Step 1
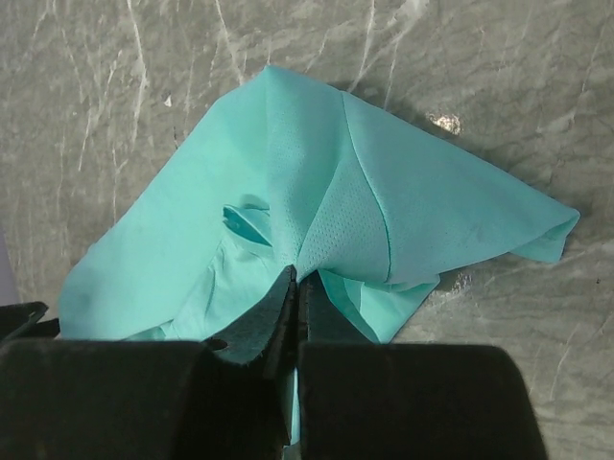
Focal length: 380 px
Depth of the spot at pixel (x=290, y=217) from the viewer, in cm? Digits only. 15.2
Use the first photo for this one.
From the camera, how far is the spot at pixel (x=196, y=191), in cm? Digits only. 32.8
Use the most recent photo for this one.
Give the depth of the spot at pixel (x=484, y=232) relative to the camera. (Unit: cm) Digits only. 17.7
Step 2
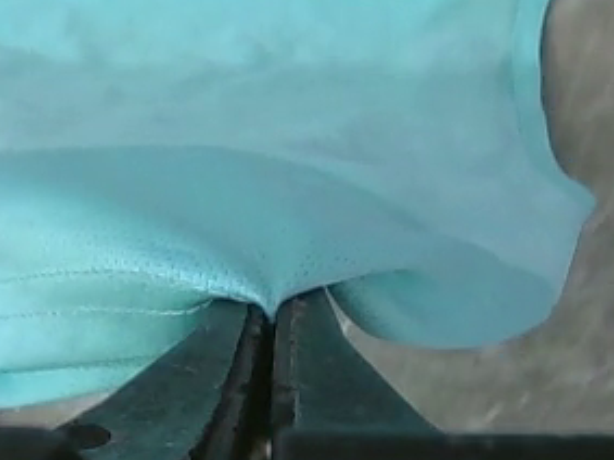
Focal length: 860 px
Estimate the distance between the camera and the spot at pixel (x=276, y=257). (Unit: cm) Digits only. 14.0
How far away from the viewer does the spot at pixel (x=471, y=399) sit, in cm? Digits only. 41.5
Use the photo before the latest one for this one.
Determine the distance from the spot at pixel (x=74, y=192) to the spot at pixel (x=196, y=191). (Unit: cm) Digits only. 24.7
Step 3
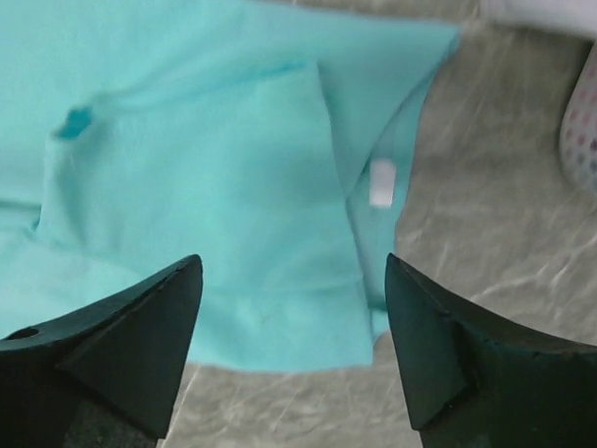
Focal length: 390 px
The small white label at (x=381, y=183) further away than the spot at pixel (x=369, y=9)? Yes
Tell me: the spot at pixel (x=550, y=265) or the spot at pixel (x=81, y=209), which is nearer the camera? spot at pixel (x=81, y=209)
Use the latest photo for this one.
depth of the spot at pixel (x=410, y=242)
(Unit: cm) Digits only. 25.7
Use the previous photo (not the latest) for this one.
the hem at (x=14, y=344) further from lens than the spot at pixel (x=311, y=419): Yes
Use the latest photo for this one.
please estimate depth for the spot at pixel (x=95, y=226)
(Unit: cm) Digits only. 21.2
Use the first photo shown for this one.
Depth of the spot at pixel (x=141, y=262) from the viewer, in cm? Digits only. 38.6
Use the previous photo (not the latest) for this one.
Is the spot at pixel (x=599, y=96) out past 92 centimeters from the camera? No
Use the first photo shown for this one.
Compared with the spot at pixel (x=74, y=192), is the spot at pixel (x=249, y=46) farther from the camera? No
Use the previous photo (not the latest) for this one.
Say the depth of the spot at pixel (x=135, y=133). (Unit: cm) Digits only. 42.3
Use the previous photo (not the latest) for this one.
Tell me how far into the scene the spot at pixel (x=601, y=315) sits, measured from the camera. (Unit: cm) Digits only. 41.1
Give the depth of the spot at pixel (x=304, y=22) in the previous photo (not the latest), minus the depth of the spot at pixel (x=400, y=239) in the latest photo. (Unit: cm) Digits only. 18.9
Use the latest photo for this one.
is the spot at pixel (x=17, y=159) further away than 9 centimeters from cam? Yes
